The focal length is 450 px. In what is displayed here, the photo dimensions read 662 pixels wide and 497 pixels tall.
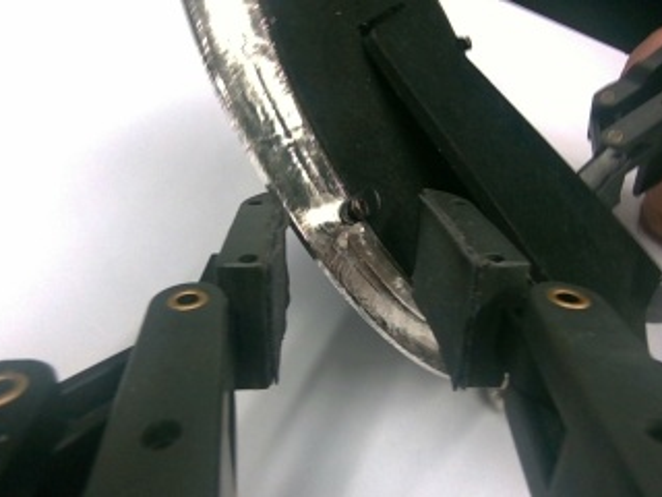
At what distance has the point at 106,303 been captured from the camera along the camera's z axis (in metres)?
0.139

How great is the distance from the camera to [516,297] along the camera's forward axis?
0.078 m

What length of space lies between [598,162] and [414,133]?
0.107m

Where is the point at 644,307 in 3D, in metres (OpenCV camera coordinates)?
(0.091, 0.017, 0.130)

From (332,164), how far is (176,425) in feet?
0.203

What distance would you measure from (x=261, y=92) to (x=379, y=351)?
0.096 metres

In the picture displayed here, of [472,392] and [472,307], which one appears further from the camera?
[472,392]

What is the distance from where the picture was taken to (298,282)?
0.163 meters

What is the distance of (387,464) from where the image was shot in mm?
129

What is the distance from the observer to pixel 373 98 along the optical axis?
0.333 feet

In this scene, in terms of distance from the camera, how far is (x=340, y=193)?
96mm

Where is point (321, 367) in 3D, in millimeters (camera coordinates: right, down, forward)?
(-3, 38, 143)

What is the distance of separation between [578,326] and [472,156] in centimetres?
4.8

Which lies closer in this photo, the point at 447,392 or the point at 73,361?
the point at 73,361

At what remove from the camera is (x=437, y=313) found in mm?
92

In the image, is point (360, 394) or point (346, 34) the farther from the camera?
point (360, 394)

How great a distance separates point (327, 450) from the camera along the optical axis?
12.7 cm
